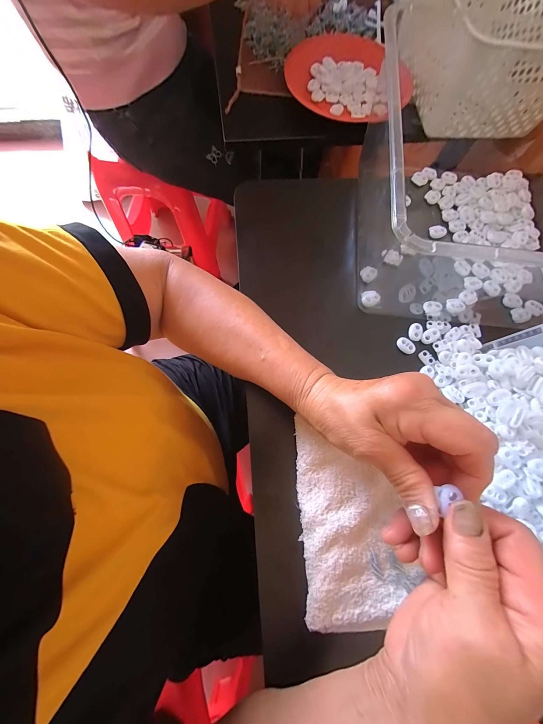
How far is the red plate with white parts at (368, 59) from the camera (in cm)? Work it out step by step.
Endpoints: (284, 78), (412, 78)
Real span ≈ 21.2 cm
Span in the image = 412 - 284 = 128 px
Focal length ≈ 260 px
Distance = focal length * real span / span in the image = 260 * 21.2 / 128 = 43.1 cm
